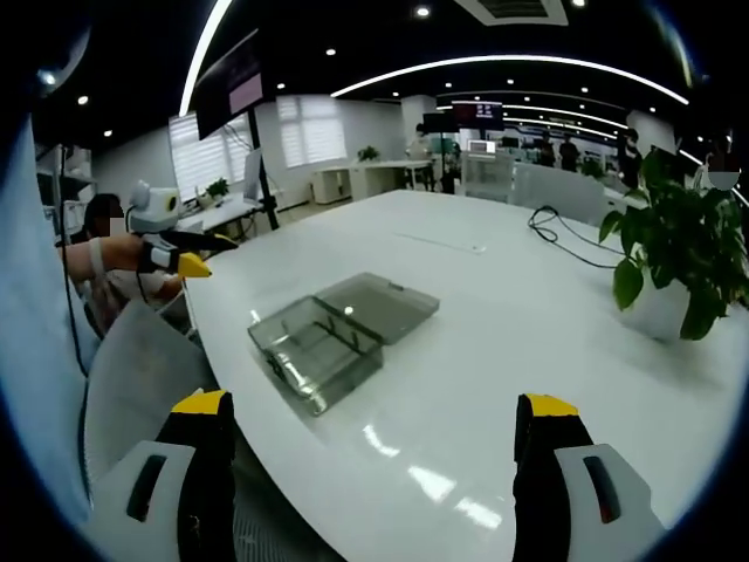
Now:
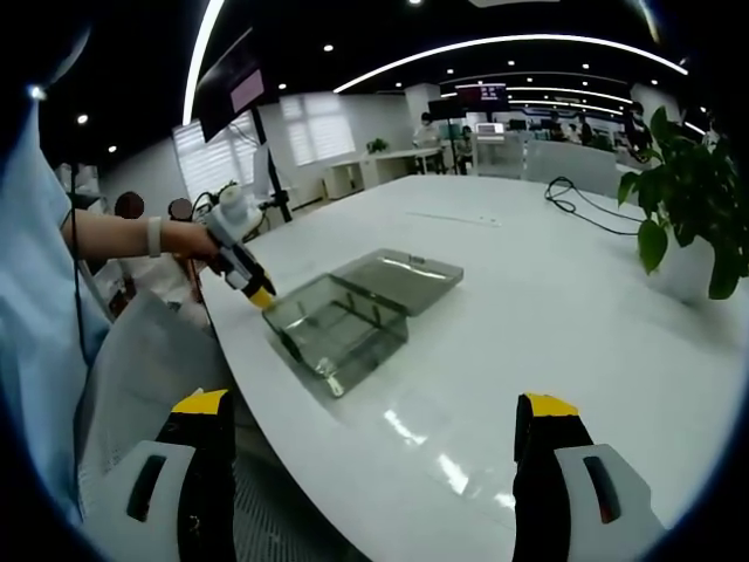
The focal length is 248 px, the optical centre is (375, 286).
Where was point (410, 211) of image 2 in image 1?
[394, 230]
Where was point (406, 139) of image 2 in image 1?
[398, 149]
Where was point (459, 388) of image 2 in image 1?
[427, 413]
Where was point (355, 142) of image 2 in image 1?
[346, 148]
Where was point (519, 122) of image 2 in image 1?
[511, 139]
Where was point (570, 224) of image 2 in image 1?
[550, 254]
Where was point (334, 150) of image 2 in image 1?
[325, 154]
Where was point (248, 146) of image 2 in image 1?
[241, 146]
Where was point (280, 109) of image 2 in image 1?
[276, 109]
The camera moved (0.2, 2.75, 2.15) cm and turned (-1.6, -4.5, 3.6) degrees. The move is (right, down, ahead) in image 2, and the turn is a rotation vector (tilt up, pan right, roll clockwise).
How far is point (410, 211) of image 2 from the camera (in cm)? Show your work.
Match in image 1: (394, 230)
Lens distortion: small
Corrected for the turn = (394, 230) rotated by (1.6, 4.5, -3.6) degrees = (410, 220)
Disparity in y = 220 - 211 = 9 px, too small to triangulate
Depth by eye ≈ 69.6 cm
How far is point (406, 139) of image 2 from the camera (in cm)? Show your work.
Match in image 1: (398, 149)
Lens distortion: too large to triangulate
Depth by eye ≈ 569.3 cm
